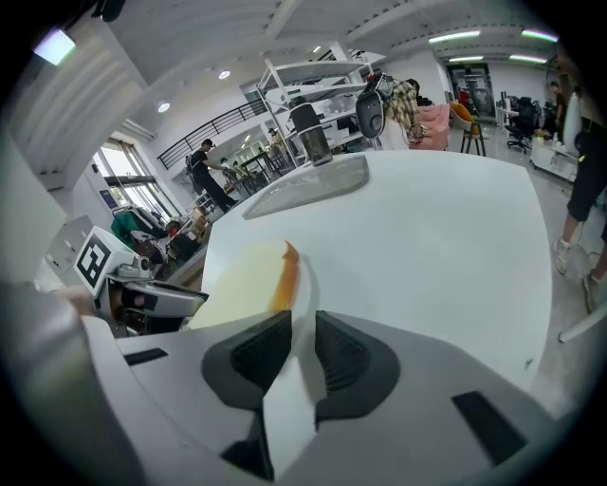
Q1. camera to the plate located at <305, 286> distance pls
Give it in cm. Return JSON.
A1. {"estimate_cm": 15.3}

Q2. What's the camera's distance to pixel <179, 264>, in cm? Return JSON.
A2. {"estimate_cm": 204.7}

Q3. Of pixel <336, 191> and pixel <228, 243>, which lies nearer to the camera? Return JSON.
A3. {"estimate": "pixel <336, 191>"}

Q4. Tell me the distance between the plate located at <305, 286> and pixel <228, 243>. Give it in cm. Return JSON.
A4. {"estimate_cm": 27.8}

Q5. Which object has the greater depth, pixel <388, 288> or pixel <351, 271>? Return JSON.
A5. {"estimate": "pixel <351, 271>"}

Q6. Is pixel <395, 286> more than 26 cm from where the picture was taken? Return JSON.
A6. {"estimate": false}

